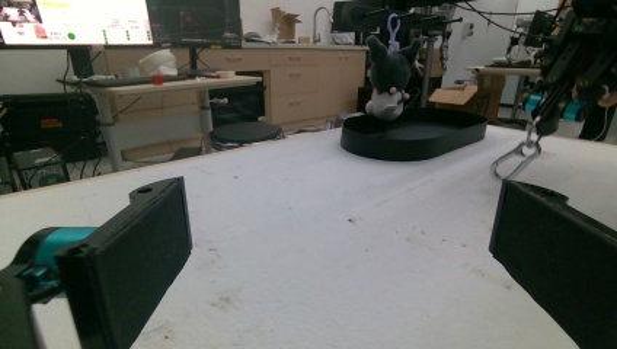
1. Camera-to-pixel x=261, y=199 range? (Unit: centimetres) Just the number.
31
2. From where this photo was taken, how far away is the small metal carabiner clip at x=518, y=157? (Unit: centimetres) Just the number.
44
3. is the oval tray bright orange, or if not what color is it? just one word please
black
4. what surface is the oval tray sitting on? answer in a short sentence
it's sitting on a white tabletop with some dirty marks on it.
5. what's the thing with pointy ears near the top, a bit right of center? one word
plushie
